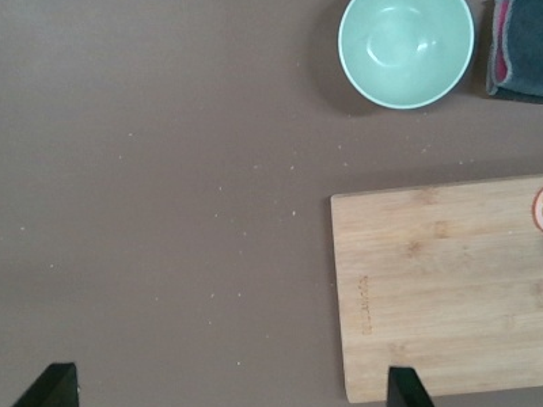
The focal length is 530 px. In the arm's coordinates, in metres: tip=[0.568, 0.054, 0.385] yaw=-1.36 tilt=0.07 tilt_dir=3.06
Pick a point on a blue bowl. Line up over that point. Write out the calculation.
Blue bowl: pixel (406, 33)
Going straight down, the gripper lands at: (265, 176)
Gap right in the picture: about 0.136 m
Gap up in the picture: about 0.141 m
Picture right, in the arm's axes = (cos(yaw), sin(yaw)) = (cos(-1.36), sin(-1.36)) = (0.209, -0.978)
Picture up, in the arm's axes = (-sin(yaw), cos(yaw)) = (0.978, 0.209)
Move = gap right * picture right + gap up * picture up = 0.136 * (0.209, -0.978) + 0.141 * (0.978, 0.209) = (0.166, -0.104) m
New position = tip + move = (0.568, 0.054) + (0.166, -0.104) = (0.734, -0.050) m
Distance to move = sqrt(0.166^2 + (-0.104)^2) = 0.196 m
Lined up before moving (within 0.02 m)? 0.196 >= 0.02, so no
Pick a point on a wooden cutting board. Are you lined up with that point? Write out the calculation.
Wooden cutting board: pixel (454, 288)
Going straight down, the gripper lands at: (265, 176)
Gap right in the picture: about 0.197 m
Gap up in the picture: about -0.119 m
Picture right, in the arm's axes = (cos(yaw), sin(yaw)) = (cos(-1.36), sin(-1.36)) = (0.209, -0.978)
Picture up, in the arm's axes = (-sin(yaw), cos(yaw)) = (0.978, 0.209)
Move = gap right * picture right + gap up * picture up = 0.197 * (0.209, -0.978) + (-0.119) * (0.978, 0.209) = (-0.075, -0.218) m
New position = tip + move = (0.568, 0.054) + (-0.075, -0.218) = (0.493, -0.164) m
Distance to move = sqrt((-0.075)^2 + (-0.218)^2) = 0.231 m
Lined up (within 0.02 m)? 0.231 >= 0.02, so no
